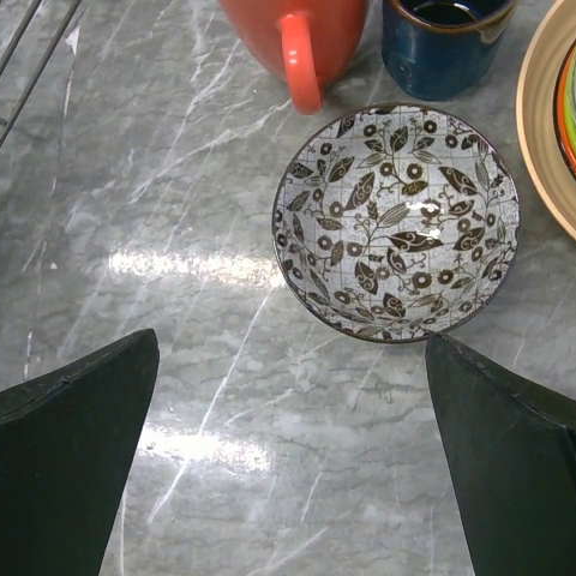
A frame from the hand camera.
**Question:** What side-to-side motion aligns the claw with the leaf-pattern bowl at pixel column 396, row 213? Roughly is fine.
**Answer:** Right 6 centimeters

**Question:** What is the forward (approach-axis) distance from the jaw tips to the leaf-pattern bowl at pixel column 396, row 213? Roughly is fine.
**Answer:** 13 centimeters

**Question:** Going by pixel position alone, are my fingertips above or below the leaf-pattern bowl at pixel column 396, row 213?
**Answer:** Below

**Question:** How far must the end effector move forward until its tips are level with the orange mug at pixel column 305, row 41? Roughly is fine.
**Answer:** 13 centimeters

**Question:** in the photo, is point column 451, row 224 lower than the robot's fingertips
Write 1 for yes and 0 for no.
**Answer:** 0

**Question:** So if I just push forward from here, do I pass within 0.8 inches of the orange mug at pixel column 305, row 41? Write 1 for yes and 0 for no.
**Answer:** 0

